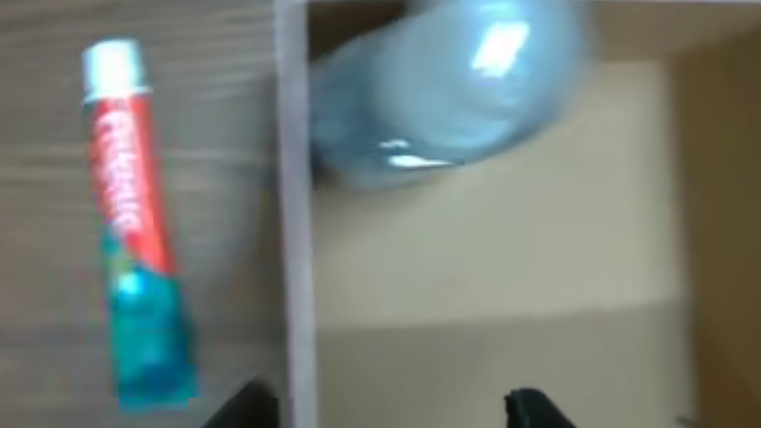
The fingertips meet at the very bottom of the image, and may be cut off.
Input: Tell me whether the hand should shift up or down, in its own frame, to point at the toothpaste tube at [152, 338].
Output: Down
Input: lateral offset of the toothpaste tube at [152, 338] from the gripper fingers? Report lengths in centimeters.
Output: 10.1cm left
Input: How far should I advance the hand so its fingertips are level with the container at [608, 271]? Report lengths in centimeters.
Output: Around 19.8cm
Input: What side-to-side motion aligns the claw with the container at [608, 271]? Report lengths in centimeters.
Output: 9.6cm right
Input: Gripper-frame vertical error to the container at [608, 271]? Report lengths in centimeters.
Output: 11.3cm down
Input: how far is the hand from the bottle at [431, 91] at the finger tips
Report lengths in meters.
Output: Around 0.103m
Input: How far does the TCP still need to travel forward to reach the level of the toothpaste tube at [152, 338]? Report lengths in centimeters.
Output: Around 15.6cm
